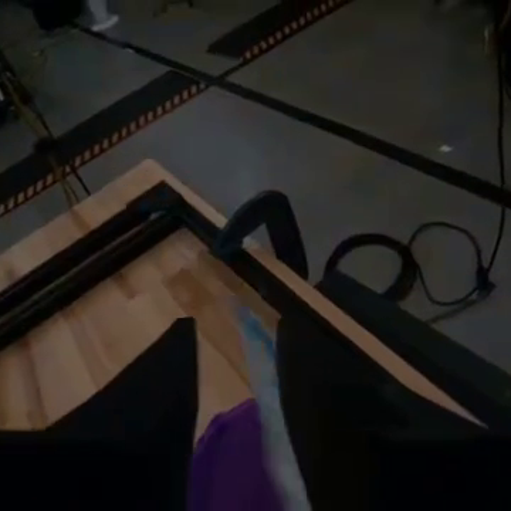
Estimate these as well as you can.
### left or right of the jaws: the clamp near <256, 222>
right

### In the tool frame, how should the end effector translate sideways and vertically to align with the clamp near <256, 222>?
2.0 inches to the right, 3.1 inches down

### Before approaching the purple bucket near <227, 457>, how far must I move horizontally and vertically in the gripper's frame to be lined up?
0.2 inches to the right, 5.2 inches down

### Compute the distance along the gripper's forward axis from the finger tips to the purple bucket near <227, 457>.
3.9 inches

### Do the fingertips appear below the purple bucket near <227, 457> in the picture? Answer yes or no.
no

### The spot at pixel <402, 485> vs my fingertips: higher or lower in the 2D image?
lower

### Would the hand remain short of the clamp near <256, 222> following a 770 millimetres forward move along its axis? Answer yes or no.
no

